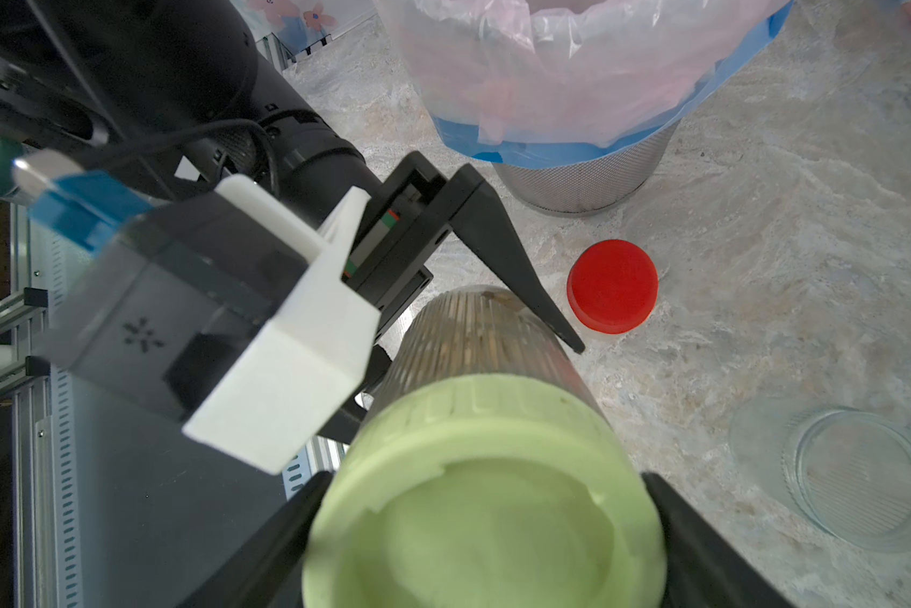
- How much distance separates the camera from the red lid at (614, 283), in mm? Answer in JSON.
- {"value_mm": 288}
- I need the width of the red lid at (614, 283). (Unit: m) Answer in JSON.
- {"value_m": 0.072}
